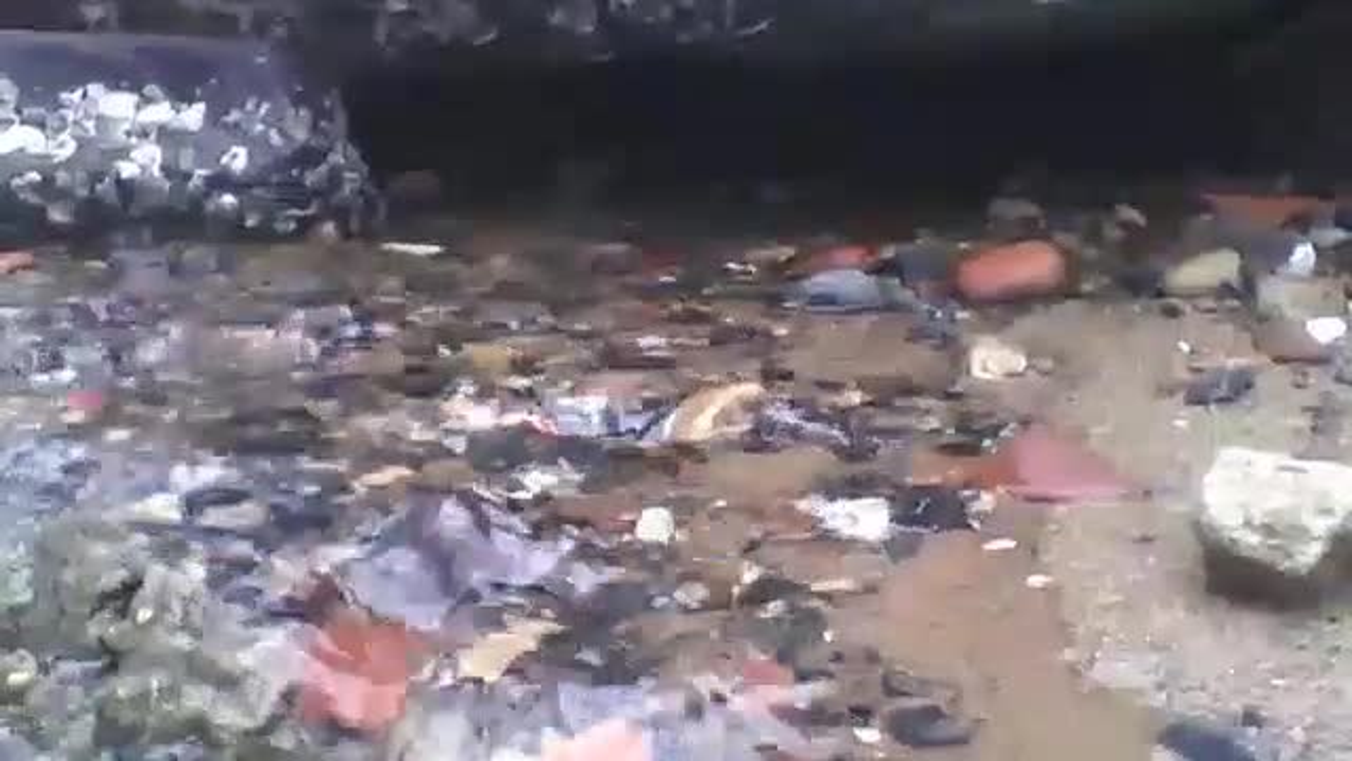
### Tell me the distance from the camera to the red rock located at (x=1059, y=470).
1.93 m

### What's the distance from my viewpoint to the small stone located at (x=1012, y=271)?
2.26 m

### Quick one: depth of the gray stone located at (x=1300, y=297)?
2.20 m

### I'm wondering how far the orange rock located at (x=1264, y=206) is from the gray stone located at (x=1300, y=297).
0.23 m

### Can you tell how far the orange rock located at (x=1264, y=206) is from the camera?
2.42 m

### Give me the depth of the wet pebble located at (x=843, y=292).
2.25 m

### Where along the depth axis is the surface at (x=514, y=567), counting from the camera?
1.84 m

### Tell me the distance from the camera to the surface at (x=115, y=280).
2.33 m

